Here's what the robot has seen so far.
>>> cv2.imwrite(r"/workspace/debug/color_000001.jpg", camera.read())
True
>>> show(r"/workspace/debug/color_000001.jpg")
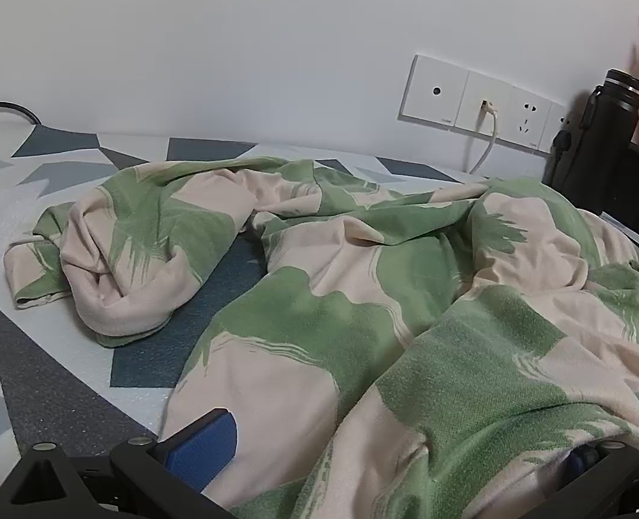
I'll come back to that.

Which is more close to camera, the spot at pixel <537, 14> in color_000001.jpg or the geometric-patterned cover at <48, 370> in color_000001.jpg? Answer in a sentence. Checking the spot at pixel <537, 14> in color_000001.jpg against the geometric-patterned cover at <48, 370> in color_000001.jpg, the one with less depth is the geometric-patterned cover at <48, 370> in color_000001.jpg.
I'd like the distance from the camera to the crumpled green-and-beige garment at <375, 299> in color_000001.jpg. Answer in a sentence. The distance between the lens and the crumpled green-and-beige garment at <375, 299> in color_000001.jpg is 21.7 cm.
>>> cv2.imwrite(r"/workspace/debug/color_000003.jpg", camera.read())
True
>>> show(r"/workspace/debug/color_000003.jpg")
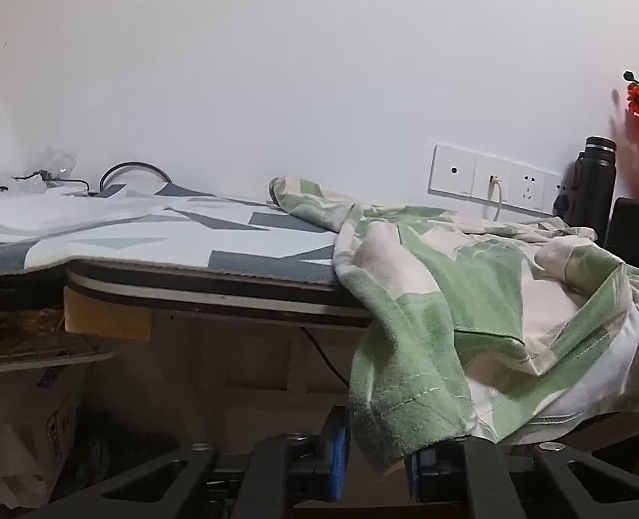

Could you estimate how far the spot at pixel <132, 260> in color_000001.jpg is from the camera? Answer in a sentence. The distance from the camera to the spot at pixel <132, 260> in color_000001.jpg is 19.1 cm.
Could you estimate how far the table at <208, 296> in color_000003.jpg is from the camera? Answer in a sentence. The distance between the lens and the table at <208, 296> in color_000003.jpg is 18.4 cm.
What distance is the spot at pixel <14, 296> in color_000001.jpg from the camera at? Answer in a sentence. The distance between the lens and the spot at pixel <14, 296> in color_000001.jpg is 18.5 cm.
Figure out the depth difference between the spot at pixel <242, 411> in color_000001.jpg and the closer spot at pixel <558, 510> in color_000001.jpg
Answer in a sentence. Relative to the spot at pixel <558, 510> in color_000001.jpg, the spot at pixel <242, 411> in color_000001.jpg is further back by 9.0 cm.
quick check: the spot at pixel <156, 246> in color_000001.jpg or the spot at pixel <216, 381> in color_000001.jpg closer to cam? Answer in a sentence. From the camera's viewpoint, the closer of the spot at pixel <156, 246> in color_000001.jpg and the spot at pixel <216, 381> in color_000001.jpg is the spot at pixel <216, 381> in color_000001.jpg.
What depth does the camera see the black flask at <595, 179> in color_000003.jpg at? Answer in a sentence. From the lens, the black flask at <595, 179> in color_000003.jpg is about 75.9 cm away.
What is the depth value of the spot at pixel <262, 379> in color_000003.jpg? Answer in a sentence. From the lens, the spot at pixel <262, 379> in color_000003.jpg is about 79.4 cm away.
